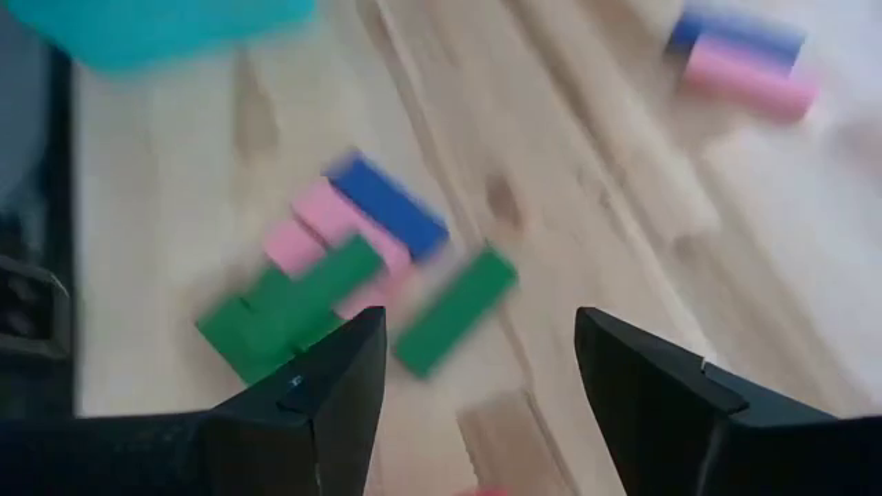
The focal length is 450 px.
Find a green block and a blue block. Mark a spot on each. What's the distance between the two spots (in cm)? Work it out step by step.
Green block: pixel (485, 280), depth ~ 22.9 cm
Blue block: pixel (372, 190), depth ~ 25.2 cm
Gap in the image plane ~ 7.9 cm
Depth gap = 25.2 - 22.9 = 2.3 cm
Straight-line distance = sqrt(gap in the image plane**2 + depth gap**2) = sqrt(7.9**2 + 2.3**2) = 8.2 cm
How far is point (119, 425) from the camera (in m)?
0.035
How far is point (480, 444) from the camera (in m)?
0.210
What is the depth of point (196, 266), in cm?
25.8
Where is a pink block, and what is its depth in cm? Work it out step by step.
Position in the image: (724, 70)
Edge pixels: (691, 57), (811, 102)
Apparent span = sqrt((811 - 691)**2 + (102 - 57)**2) = 128 px
Physical span ~ 7.4 cm
Depth = focal length * physical span / apparent span = 450 * 7.4 / 128 = 26.0 cm
